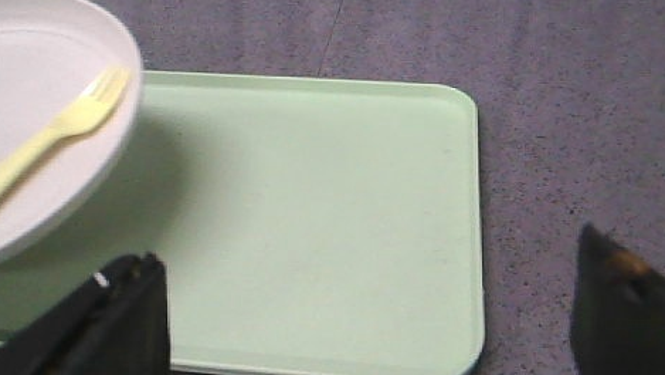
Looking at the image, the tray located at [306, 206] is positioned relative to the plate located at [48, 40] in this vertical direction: down.
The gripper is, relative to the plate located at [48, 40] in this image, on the right.
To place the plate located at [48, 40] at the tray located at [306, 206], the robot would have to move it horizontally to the right in the image.
